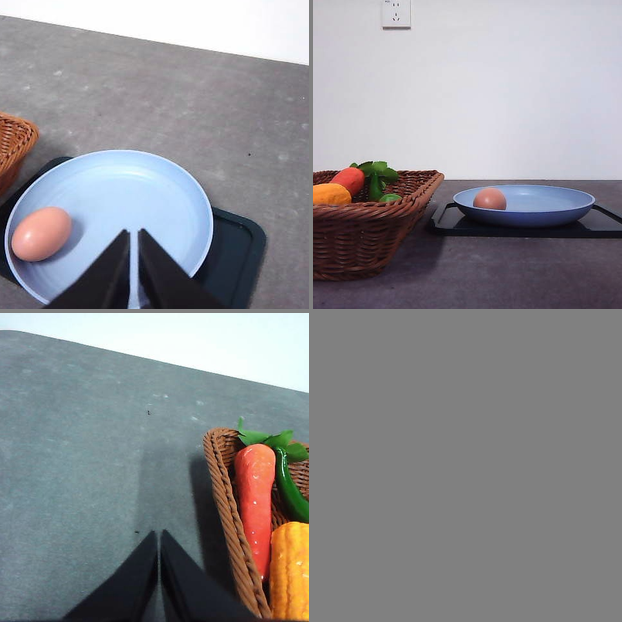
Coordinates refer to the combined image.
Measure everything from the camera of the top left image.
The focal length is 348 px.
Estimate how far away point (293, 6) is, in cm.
58.4
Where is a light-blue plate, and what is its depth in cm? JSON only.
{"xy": [141, 196], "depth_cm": 38.6}
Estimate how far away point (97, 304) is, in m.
0.075
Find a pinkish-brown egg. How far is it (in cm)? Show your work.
Position in the image: (41, 232)
Opposite edges: (18, 258), (65, 211)
Apparent span = √((65 − 18)² + (258 − 211)²) = 66 px
Physical span ≈ 5.8 cm
Depth = focal length × physical span ÷ apparent span = 348 × 5.8 ÷ 66 = 30.6 cm
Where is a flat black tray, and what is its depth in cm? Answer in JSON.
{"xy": [239, 243], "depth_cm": 34.5}
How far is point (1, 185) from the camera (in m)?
0.384
